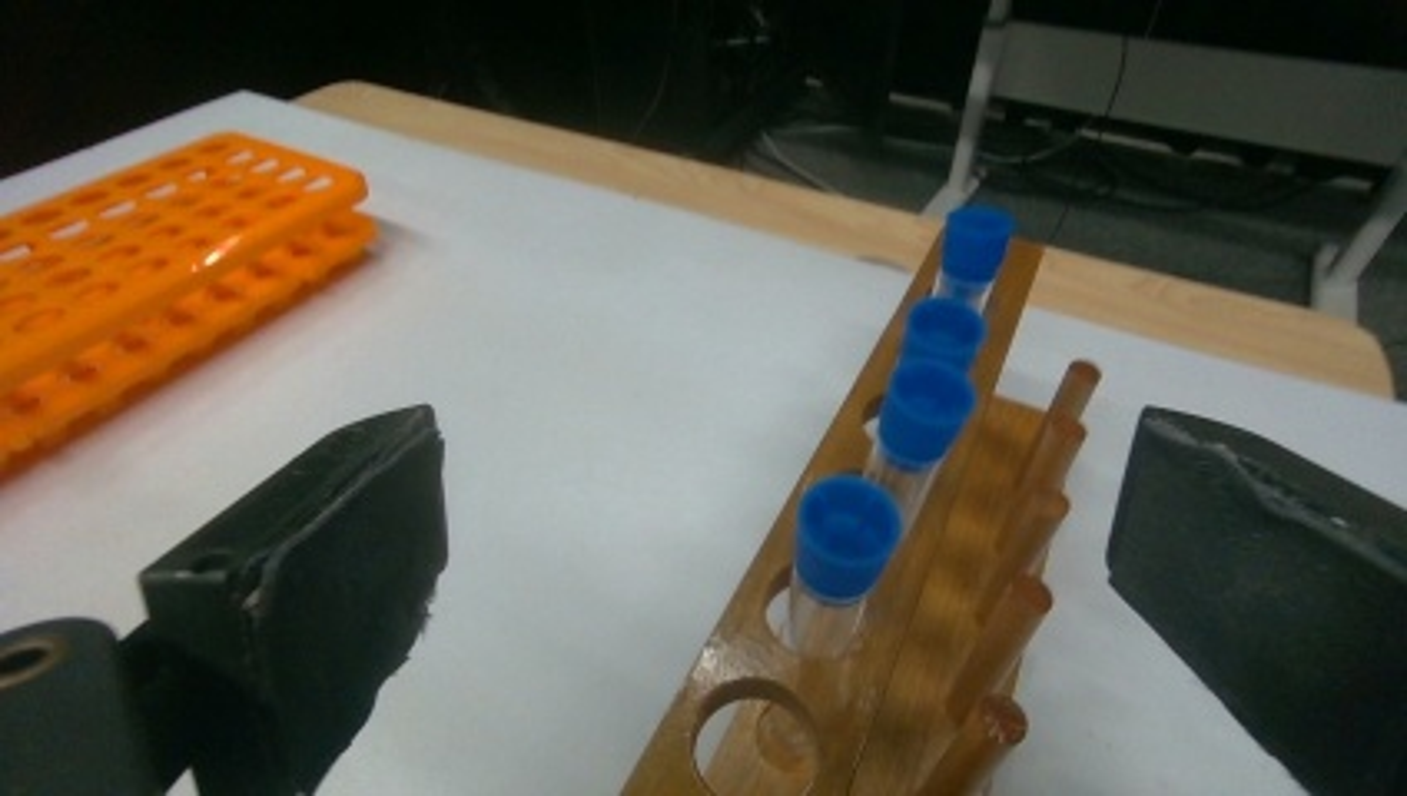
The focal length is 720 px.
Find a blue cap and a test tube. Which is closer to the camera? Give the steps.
Blue cap: pixel (847, 515), depth ≈ 11.9 cm
Test tube: pixel (930, 399), depth ≈ 14.0 cm
Depths: 11.9 < 14.0
Closer: blue cap
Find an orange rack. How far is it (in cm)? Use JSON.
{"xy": [164, 257], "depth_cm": 32.2}
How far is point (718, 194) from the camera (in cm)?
49.5
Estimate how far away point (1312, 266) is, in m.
1.46
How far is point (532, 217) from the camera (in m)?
0.44
